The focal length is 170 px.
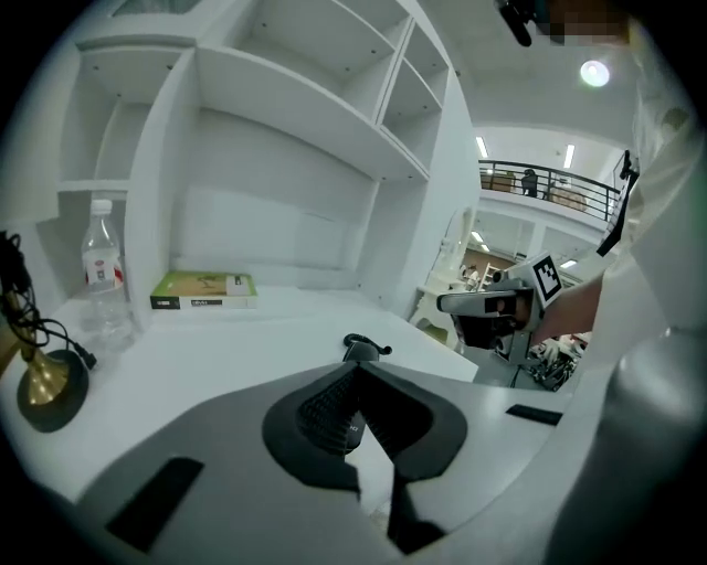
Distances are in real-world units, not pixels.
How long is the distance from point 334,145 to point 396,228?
0.362 metres

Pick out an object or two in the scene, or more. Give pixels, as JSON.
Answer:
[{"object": "water bottle", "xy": [101, 264]}, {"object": "handset", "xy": [361, 351]}]

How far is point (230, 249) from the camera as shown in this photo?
0.419m

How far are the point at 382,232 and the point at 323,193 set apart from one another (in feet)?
0.909

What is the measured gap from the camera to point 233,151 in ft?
1.055

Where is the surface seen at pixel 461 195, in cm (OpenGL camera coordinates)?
(96.0, 77.9, -126.0)

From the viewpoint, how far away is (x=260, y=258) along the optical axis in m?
0.489

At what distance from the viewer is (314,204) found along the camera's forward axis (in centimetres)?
54.2

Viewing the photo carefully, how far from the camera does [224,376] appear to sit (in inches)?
7.40

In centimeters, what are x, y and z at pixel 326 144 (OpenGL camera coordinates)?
(-8.8, 42.8, -42.7)

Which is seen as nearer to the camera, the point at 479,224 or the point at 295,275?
the point at 295,275

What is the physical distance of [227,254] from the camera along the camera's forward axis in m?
0.417

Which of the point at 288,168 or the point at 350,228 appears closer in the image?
the point at 288,168

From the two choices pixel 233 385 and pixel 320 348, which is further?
pixel 320 348

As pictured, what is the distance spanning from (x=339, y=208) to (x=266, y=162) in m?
0.301

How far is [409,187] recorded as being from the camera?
1.856 ft

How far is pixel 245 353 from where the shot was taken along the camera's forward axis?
9.64 inches

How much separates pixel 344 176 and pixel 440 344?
0.677m
